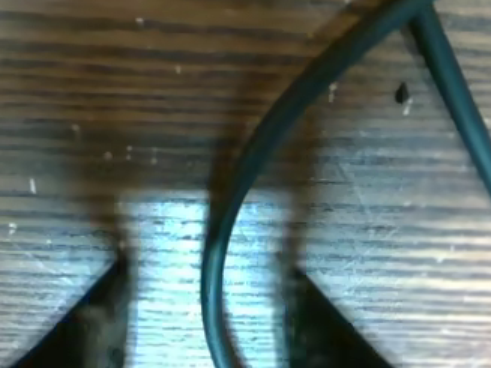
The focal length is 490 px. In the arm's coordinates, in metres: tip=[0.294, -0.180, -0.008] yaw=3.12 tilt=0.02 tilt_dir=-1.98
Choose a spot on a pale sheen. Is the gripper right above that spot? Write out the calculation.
Pale sheen: at (165, 256)
Going straight down, the gripper lands at: (207, 284)
Offset right in the picture ≈ -0.008 m
Offset up in the picture ≈ 0.007 m
Picture right, in the arm's axes = (cos(yaw), sin(yaw)) = (cos(3.12), sin(3.12)) = (-1.000, 0.022)
Picture up, in the arm's axes = (-sin(yaw), cos(yaw)) = (-0.022, -1.000)
Move = offset right * picture right + offset up * picture up = -0.008 * (-1.000, 0.022) + 0.007 * (-0.022, -1.000) = (0.008, -0.007) m
New position = tip + move = (0.294, -0.180) + (0.008, -0.007) = (0.302, -0.187) m
Length of the move = sqrt(0.008^2 + (-0.007)^2) = 0.011 m
Lined up (within 0.02 m)? 0.011 < 0.02, so yes
